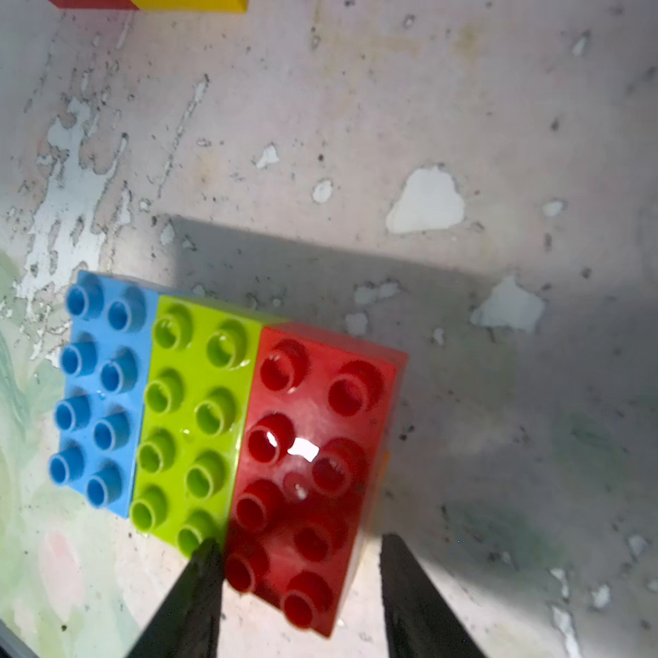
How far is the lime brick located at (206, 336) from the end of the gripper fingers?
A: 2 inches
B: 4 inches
A
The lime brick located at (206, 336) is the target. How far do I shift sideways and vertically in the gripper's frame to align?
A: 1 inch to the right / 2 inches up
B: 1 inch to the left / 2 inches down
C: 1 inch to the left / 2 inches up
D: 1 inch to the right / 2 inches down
C
